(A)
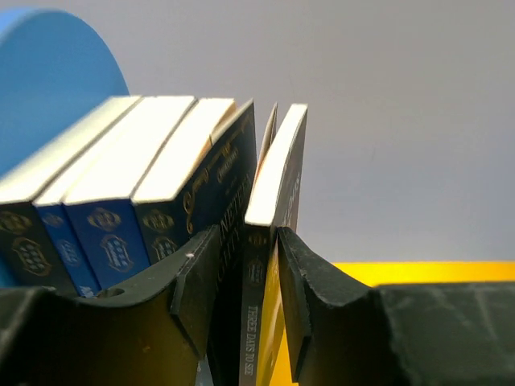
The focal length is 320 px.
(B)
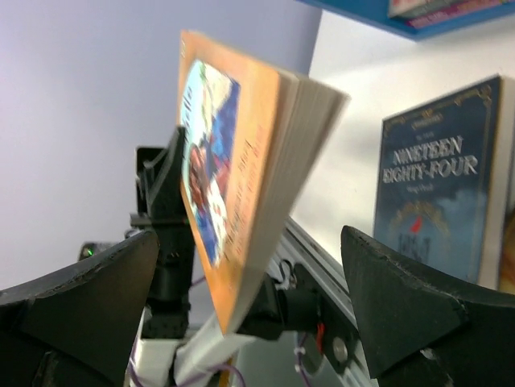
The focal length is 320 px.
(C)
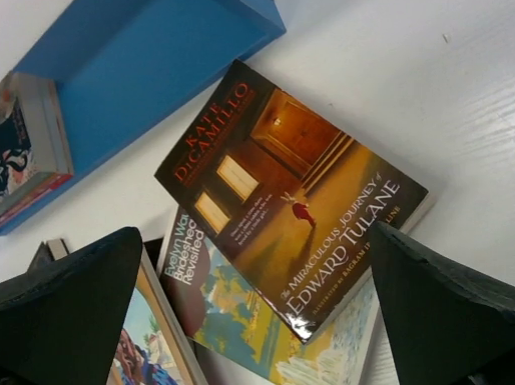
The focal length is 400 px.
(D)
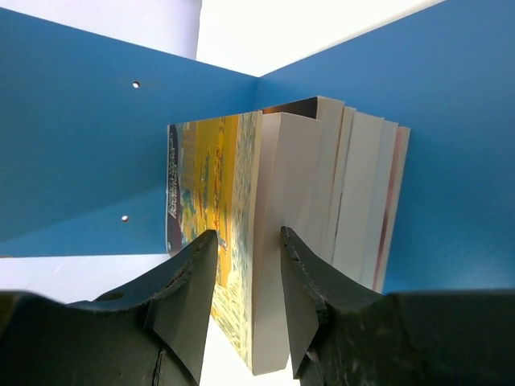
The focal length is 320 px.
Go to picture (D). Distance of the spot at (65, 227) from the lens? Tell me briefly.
28.2 centimetres.
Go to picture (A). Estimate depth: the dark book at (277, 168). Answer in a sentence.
The camera is 14.5 centimetres from the dark book at (277, 168).
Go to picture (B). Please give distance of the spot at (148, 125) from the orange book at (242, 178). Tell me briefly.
53.8 centimetres
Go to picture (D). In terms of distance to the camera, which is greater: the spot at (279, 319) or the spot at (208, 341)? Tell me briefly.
Probably the spot at (208, 341).
